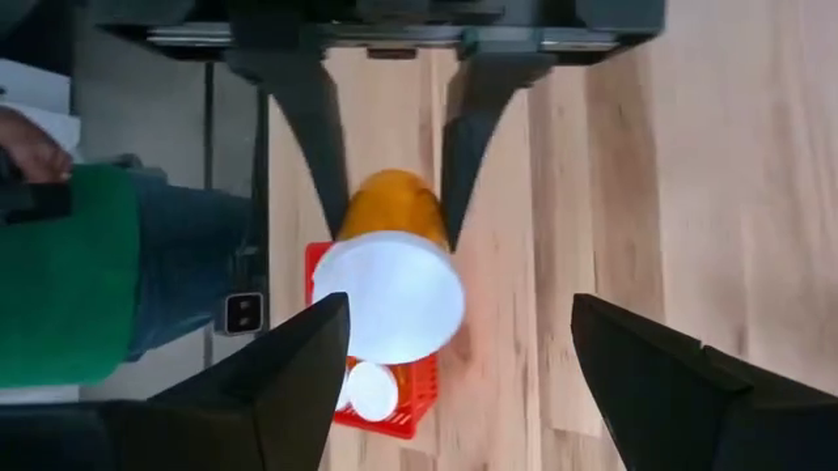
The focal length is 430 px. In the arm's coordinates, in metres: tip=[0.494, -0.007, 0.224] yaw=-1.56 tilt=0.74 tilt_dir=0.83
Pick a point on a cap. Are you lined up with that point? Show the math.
Cap: pixel (390, 297)
Spot straight below the gripper: (619, 295)
Gap right in the picture: about -0.023 m
Gap up in the picture: about 0.003 m
Picture right, in the arm's axes = (cos(yaw), sin(yaw)) = (cos(-1.56), sin(-1.56)) = (0.011, -1.000)
Picture up, in the arm's axes = (-sin(yaw), cos(yaw)) = (1.000, 0.011)
Move = gap right * picture right + gap up * picture up = -0.023 * (0.011, -1.000) + 0.003 * (1.000, 0.011) = (0.003, 0.023) m
Target = tip + move = (0.494, -0.007) + (0.003, 0.023) = (0.497, 0.016) m
Distance to move = sqrt(0.003^2 + 0.023^2) = 0.023 m
Lined up (within 0.02 m)? 0.023 >= 0.02, so no
